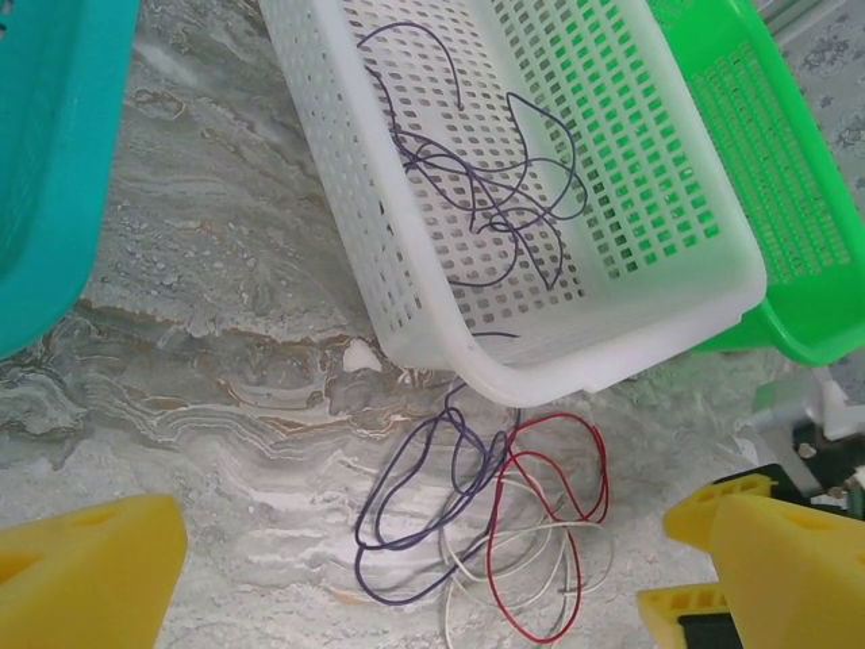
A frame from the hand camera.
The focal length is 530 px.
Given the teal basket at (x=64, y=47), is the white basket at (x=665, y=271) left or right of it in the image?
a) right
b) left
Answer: a
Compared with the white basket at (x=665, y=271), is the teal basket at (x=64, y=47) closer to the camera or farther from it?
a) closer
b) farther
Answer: a
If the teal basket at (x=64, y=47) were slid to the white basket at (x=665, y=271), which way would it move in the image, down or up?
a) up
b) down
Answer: b
